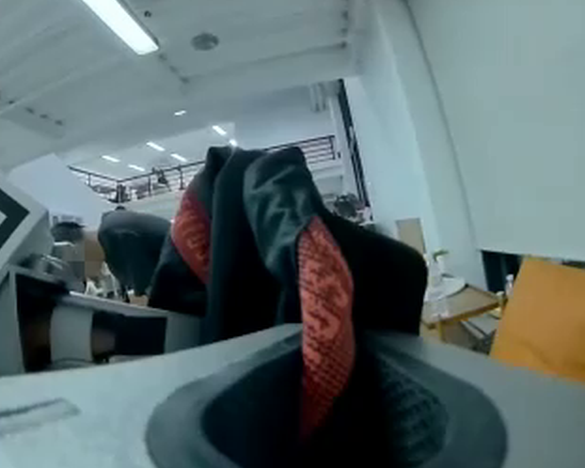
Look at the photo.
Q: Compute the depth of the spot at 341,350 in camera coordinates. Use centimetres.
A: About 9.1 centimetres.
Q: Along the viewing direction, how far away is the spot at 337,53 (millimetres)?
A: About 2604 millimetres.
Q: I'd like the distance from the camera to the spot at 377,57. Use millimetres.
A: About 1867 millimetres.
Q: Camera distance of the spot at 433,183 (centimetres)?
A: About 149.3 centimetres.
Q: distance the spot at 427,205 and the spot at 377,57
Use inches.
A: About 49.8 inches.
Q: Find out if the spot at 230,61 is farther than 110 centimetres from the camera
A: Yes.
